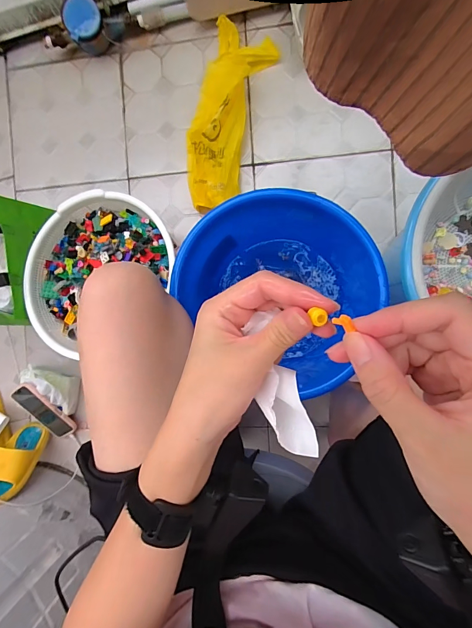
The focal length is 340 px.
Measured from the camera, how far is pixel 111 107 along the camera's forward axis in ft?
2.704

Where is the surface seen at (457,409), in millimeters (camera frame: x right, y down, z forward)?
(103, 44, 158)

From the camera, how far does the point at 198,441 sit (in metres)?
0.216

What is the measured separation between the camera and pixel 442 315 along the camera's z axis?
0.158 m

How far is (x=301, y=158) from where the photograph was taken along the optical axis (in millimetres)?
761

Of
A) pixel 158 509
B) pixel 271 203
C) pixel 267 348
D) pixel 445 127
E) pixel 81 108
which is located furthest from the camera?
pixel 81 108

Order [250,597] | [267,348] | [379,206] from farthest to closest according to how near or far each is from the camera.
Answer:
1. [379,206]
2. [250,597]
3. [267,348]

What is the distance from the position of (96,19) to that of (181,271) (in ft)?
2.177

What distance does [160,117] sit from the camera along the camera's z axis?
0.815 meters

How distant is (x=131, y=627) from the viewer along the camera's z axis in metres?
0.237

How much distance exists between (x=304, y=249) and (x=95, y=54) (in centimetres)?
69.9

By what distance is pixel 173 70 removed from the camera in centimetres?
81.3

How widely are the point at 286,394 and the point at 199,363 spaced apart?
59mm

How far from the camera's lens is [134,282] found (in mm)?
377

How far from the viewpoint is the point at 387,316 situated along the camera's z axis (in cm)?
16.8

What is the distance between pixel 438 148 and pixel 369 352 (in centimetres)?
20.2

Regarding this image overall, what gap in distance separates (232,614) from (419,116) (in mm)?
459

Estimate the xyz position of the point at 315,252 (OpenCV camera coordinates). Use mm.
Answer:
(156, -121, 665)

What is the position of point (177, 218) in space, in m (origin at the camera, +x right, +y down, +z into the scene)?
(-0.139, -0.227, 0.806)

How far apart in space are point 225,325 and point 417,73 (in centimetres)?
25.9

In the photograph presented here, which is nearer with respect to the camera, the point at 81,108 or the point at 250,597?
the point at 250,597

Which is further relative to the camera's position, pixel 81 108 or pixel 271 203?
pixel 81 108
